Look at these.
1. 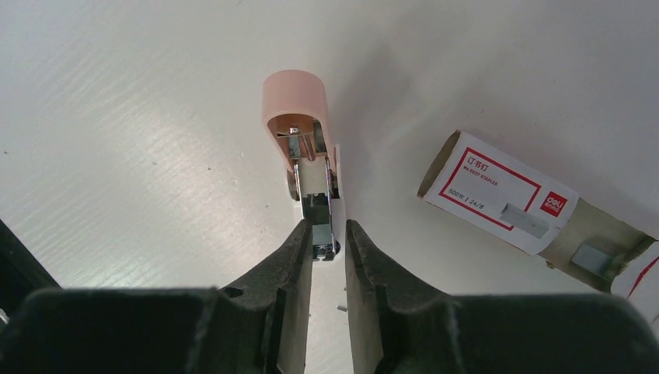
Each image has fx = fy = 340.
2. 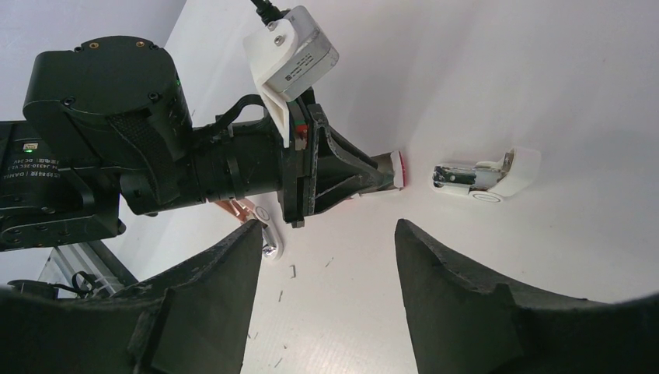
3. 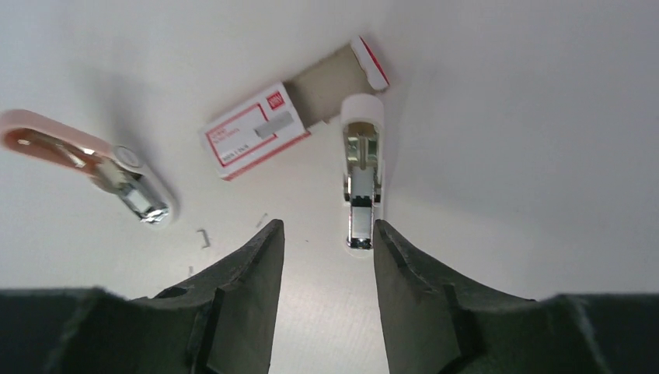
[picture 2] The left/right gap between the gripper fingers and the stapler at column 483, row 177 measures 12 centimetres right.
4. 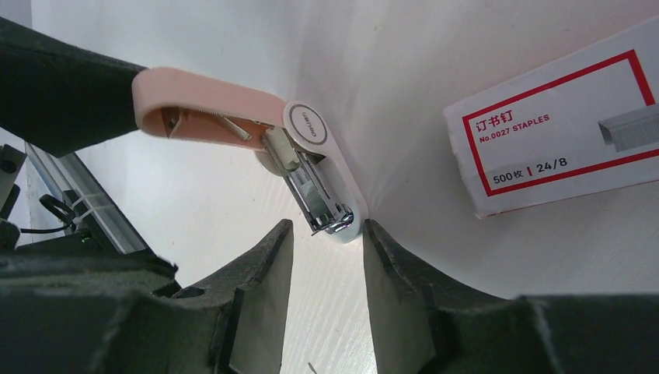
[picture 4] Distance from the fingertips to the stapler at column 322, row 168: 3 centimetres.
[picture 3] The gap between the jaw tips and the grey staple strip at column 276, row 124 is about 10 centimetres.
